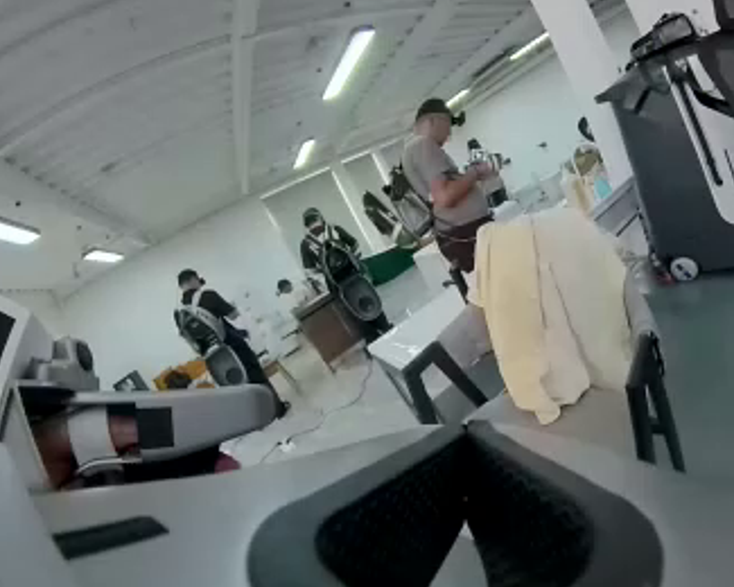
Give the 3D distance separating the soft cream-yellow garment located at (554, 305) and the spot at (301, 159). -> ~4.92 m.
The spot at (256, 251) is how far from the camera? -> ~5.51 m.
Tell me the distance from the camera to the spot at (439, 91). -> ~4.86 m.
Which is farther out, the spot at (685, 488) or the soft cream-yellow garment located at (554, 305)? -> The soft cream-yellow garment located at (554, 305).
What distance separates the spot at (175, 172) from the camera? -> ~3.90 m.
